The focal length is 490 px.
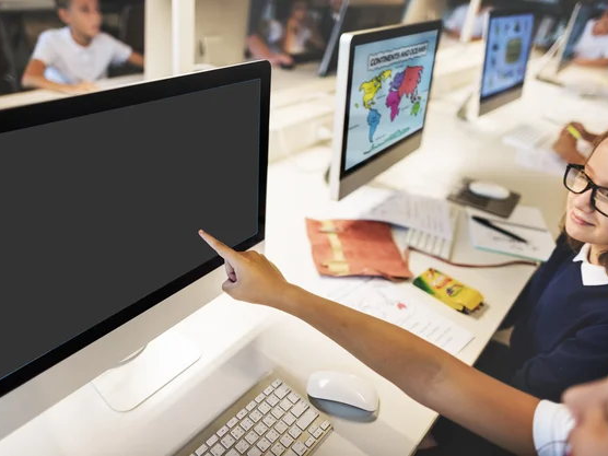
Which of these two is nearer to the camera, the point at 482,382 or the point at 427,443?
the point at 482,382

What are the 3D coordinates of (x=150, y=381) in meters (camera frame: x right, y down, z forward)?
(-0.25, 0.25, 0.79)

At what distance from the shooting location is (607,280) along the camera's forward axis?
38.9 inches

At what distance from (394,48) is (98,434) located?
0.98 metres

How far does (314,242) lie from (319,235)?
35 millimetres

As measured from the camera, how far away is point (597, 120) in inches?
95.3

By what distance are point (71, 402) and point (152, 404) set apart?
0.12 m

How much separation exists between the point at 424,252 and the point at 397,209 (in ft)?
0.62

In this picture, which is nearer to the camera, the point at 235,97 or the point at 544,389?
the point at 235,97

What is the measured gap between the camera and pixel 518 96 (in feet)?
6.90

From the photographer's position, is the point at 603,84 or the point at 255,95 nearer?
the point at 255,95

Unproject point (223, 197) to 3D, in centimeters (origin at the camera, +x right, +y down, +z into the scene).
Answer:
(-12, -5, 76)

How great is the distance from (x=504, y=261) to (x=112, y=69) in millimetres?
1952

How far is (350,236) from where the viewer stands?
4.01 feet

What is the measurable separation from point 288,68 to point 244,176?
155 centimetres

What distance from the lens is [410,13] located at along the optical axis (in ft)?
7.86

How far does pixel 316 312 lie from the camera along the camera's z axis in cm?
75

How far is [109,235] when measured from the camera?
626 millimetres

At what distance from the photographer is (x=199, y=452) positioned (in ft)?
2.21

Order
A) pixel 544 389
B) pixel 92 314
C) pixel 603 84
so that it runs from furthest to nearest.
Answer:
1. pixel 603 84
2. pixel 544 389
3. pixel 92 314

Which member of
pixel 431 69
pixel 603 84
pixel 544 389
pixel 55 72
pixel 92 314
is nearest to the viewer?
pixel 92 314

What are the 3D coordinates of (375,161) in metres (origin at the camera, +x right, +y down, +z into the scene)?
(0.19, -0.17, 1.28)

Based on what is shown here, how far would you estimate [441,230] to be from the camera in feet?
4.25
